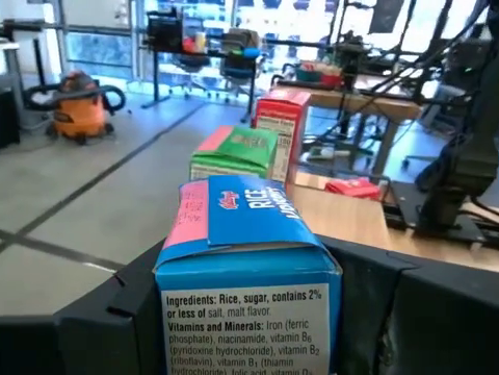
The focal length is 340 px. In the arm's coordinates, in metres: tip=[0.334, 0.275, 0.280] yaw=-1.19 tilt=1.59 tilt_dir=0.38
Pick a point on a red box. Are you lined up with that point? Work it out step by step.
Red box: at (282, 107)
Spot straight below the gripper: (237, 249)
Error right in the picture ≈ 0.060 m
Error up in the picture ≈ 0.225 m
Picture right, in the arm's axes = (cos(yaw), sin(yaw)) = (cos(-1.19), sin(-1.19)) = (0.372, -0.928)
Picture up, in the arm's axes = (-sin(yaw), cos(yaw)) = (0.928, 0.372)
Move = error right · picture right + error up · picture up = 0.060 · (0.372, -0.928) + 0.225 · (0.928, 0.372) = (0.231, 0.028) m
New position = tip + move = (0.334, 0.275) + (0.231, 0.028) = (0.565, 0.303) m
Distance to move = √(0.231² + 0.028²) = 0.233 m
Lined up (within 0.02 m)? 0.233 ≥ 0.02, so no
